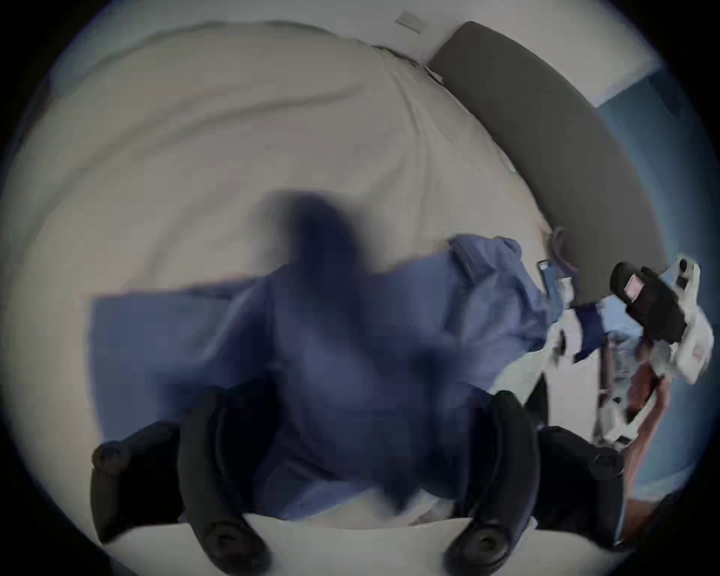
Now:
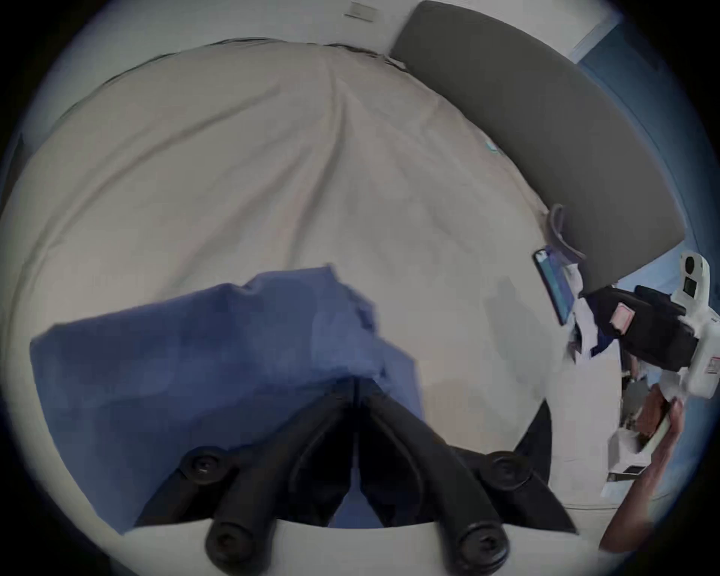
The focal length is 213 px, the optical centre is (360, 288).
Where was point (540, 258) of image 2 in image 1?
[543, 267]
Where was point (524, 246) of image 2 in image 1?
[530, 257]
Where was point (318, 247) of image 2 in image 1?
[430, 225]
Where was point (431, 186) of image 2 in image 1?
[479, 198]
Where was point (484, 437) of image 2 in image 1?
[512, 381]
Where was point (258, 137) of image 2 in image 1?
[369, 127]
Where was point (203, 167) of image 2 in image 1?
[334, 137]
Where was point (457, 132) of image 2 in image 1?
[488, 153]
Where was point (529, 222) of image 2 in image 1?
[536, 238]
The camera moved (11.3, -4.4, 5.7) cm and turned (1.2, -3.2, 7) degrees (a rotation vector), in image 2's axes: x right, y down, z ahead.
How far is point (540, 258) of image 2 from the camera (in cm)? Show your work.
Same point in image 1: (543, 267)
Lens distortion: too large to triangulate
Estimated depth ≈ 33.2 cm
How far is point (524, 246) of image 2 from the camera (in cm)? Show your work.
Same point in image 1: (530, 257)
Lens distortion: too large to triangulate
Estimated depth ≈ 31.7 cm
